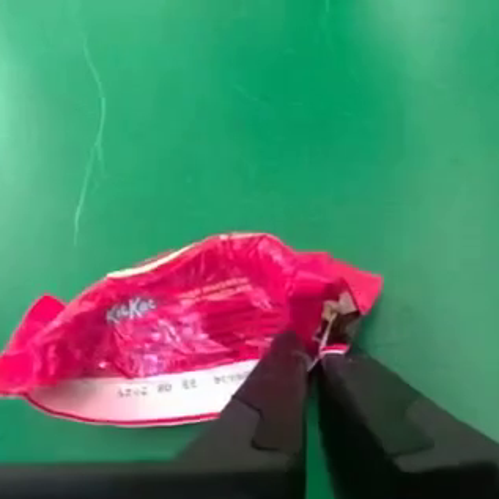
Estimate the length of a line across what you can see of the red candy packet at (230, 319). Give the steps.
Actual span ≈ 8.8 cm
Opposite edges: (19, 396), (364, 272)
Span in the image = sqrt((364 - 19)^2 + (396 - 272)^2) = 367 px
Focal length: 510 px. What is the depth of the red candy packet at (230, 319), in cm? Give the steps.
Depth = focal length * actual span / span in the image = 510 * 8.8 / 367 = 12.2 cm
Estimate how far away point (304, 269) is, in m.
0.118
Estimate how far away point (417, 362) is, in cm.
11.6
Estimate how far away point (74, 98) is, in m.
0.164
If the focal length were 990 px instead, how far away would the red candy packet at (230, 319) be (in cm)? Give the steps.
Depth = focal length * actual span / span in the image = 990 * 8.8 / 367 = 23.7 cm
